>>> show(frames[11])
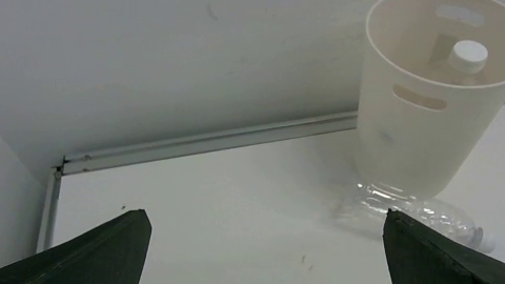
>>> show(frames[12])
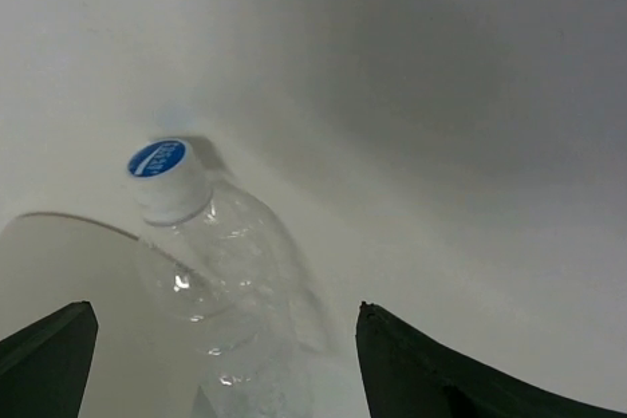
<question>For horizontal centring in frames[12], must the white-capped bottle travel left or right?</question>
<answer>right</answer>
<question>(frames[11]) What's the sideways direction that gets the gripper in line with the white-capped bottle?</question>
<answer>right</answer>
